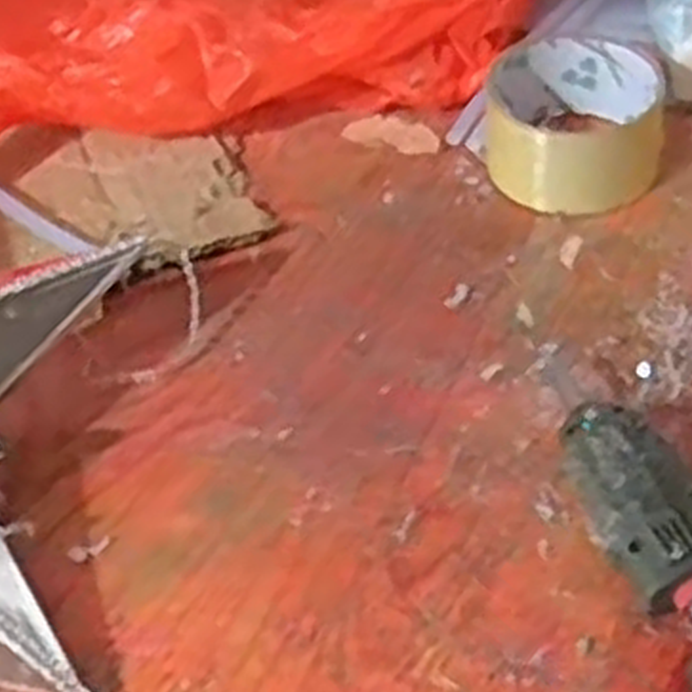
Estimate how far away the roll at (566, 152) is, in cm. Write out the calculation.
Opposite edges: (483, 127), (665, 127)
Physical size ≈ 8.2 cm
Size in the image = 665 - 483 = 182 px
Focal length ≈ 1120 px
Distance from the camera = focal length · physical size / size in the image = 1120 · 8.2 / 182 = 50.5 cm
